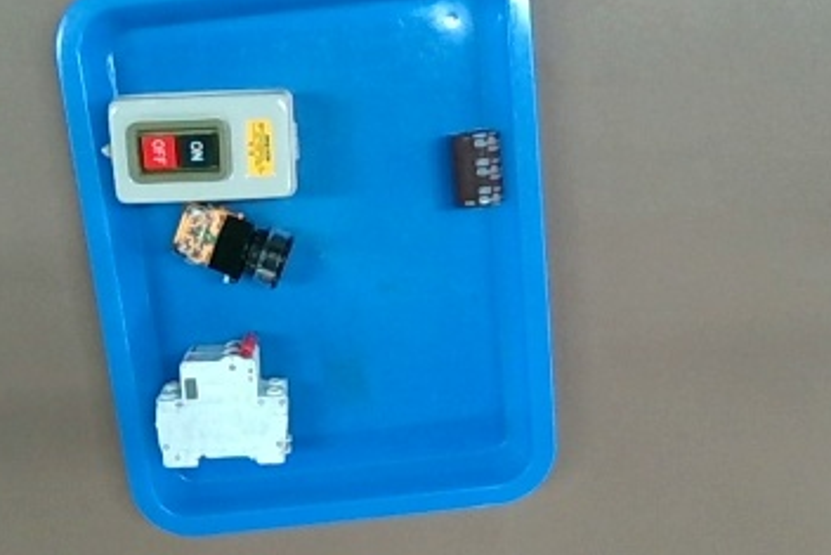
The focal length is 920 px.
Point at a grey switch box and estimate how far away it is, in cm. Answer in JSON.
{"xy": [208, 149], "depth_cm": 49.3}
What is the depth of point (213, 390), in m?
0.544
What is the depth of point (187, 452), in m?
0.551
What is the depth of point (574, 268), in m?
0.566
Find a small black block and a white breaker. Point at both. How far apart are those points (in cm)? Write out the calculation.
Small black block: pixel (478, 168), depth ≈ 52.2 cm
White breaker: pixel (225, 421), depth ≈ 54.8 cm
Offset across the image ≈ 20.8 cm
Depth offset = 54.8 - 52.2 = 2.6 cm
Straight-line distance = √(offset across the image² + depth offset²) = √(20.8² + 2.6²) = 21.0 cm
